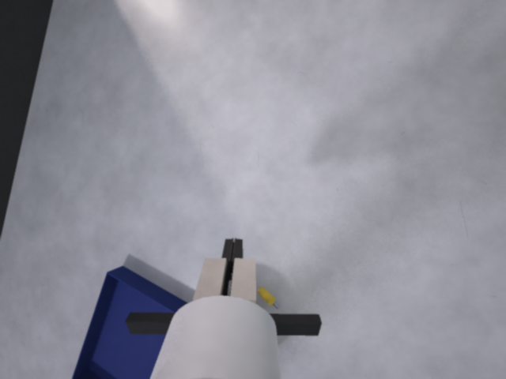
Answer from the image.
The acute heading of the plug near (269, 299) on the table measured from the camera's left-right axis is 39 degrees.
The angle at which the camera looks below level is 77 degrees.
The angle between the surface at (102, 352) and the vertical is 90 degrees.
